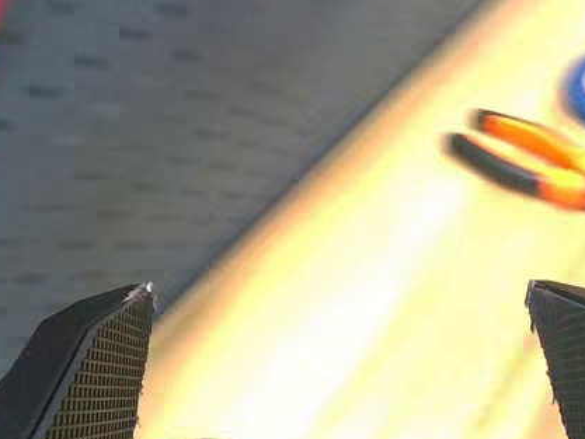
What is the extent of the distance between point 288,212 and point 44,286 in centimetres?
16.4

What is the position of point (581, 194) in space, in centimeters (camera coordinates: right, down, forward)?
(17.9, -1.6, 34.2)

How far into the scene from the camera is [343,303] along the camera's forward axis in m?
0.322

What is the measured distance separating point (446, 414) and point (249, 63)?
21.2cm

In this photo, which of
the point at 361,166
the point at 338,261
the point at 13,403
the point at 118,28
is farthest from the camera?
the point at 361,166

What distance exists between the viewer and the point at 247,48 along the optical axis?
0.303m

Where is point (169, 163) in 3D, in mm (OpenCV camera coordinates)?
(-65, -29, 294)

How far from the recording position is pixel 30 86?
8.62 inches

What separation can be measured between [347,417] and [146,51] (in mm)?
201

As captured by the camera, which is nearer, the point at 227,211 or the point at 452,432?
the point at 452,432

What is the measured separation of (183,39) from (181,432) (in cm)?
19.8

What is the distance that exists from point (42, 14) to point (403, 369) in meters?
0.232

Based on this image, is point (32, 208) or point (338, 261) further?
point (338, 261)

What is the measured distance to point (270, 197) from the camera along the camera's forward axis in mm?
376

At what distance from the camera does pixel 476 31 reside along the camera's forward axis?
48.9 cm

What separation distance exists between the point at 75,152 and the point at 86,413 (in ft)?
0.647

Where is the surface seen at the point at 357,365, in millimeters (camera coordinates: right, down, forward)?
(35, 79, 295)

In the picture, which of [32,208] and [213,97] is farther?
[213,97]

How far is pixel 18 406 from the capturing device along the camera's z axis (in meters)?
0.063

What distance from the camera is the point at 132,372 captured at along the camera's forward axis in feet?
0.298

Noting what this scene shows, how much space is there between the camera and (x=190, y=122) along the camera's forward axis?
29.4 centimetres

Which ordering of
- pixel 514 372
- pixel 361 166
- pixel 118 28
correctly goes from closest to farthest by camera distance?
pixel 118 28 → pixel 514 372 → pixel 361 166

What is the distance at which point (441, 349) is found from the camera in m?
0.294
